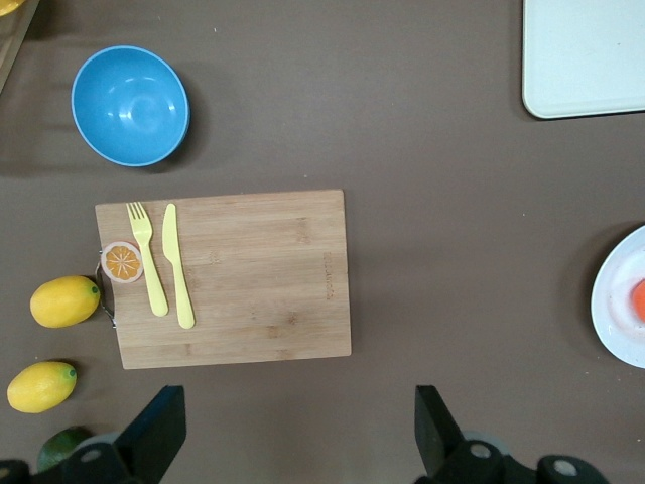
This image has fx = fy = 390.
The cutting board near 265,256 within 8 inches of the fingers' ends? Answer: No.
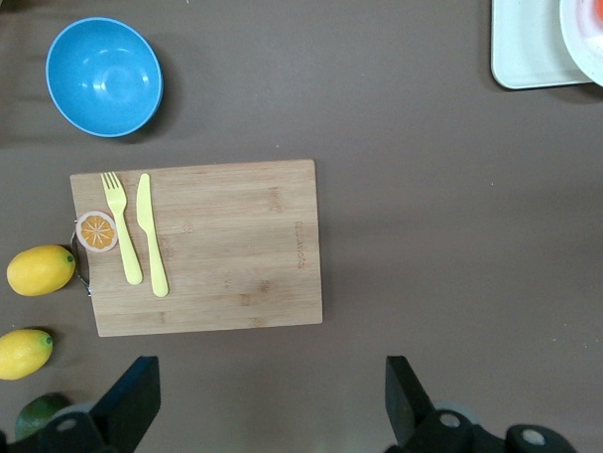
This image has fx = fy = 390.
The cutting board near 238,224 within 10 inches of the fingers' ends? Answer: No.
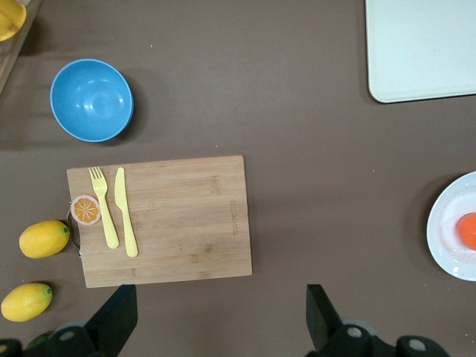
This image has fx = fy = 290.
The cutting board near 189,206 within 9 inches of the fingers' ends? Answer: No.
